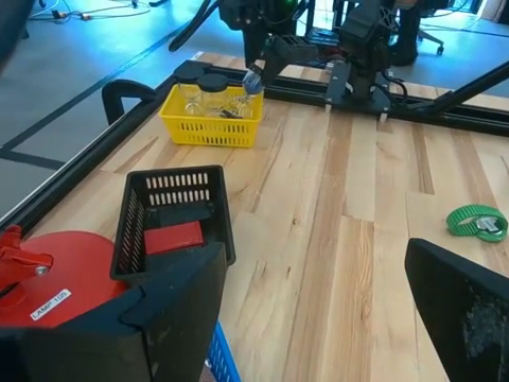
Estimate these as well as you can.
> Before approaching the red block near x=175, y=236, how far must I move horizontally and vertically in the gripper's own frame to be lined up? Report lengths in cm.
You'd move 13.9 centimeters to the left and 12.1 centimeters down.
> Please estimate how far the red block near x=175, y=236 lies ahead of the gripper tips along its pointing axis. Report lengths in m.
Looks like 0.251 meters.
